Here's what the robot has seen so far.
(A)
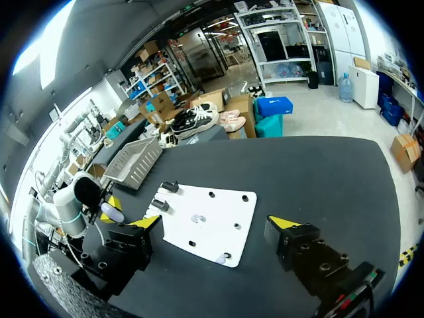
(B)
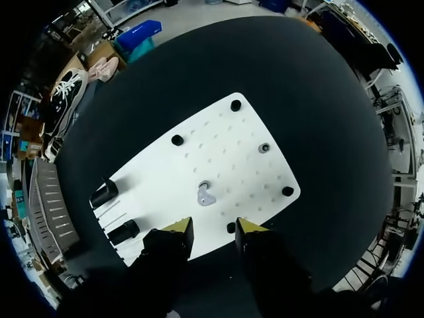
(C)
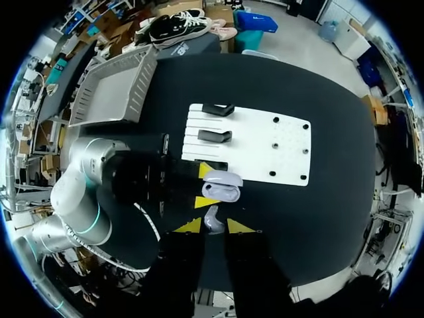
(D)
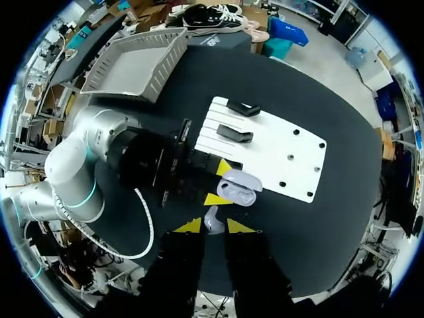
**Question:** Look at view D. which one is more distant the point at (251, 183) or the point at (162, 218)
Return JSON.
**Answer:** {"value": "point at (162, 218)"}

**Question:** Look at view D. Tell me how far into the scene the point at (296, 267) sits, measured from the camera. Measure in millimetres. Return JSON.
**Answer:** {"value_mm": 272}

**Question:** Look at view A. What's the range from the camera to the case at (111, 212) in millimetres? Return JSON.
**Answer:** {"value_mm": 206}

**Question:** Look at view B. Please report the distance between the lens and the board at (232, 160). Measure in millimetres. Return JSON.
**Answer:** {"value_mm": 159}

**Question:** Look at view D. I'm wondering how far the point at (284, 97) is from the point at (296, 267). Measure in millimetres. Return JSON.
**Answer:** {"value_mm": 470}

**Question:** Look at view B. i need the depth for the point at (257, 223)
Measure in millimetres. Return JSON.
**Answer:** {"value_mm": 157}

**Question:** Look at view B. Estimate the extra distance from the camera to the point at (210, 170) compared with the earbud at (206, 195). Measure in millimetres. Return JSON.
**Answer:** {"value_mm": 31}

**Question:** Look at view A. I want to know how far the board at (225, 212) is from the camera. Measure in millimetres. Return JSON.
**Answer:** {"value_mm": 280}

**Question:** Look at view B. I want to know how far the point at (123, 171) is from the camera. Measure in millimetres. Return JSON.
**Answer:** {"value_mm": 164}

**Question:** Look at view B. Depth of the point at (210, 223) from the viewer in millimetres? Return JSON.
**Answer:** {"value_mm": 159}

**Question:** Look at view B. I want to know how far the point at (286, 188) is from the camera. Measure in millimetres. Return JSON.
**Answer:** {"value_mm": 151}

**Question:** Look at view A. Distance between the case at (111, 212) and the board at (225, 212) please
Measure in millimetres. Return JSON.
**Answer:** {"value_mm": 234}

